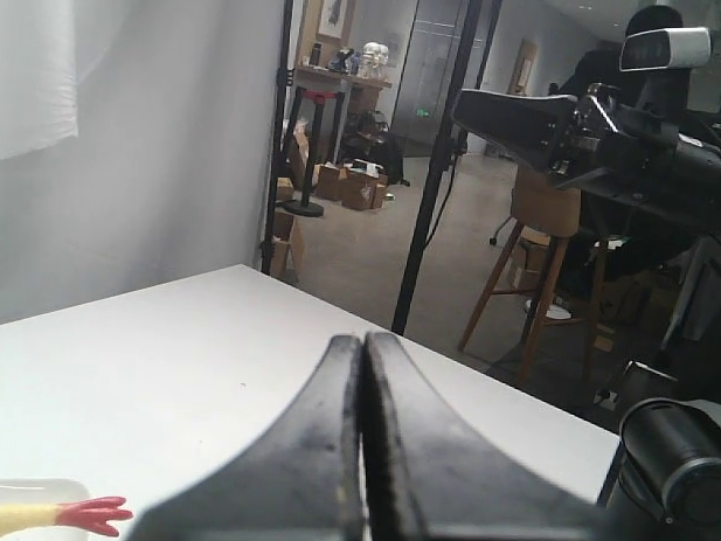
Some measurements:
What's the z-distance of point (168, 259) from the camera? about 113.0 centimetres
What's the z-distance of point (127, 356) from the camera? about 71.6 centimetres
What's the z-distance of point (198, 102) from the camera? about 104.7 centimetres
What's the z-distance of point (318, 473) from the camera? about 6.6 centimetres
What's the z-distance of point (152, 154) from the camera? about 100.4 centimetres
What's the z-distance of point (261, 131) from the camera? about 121.2 centimetres
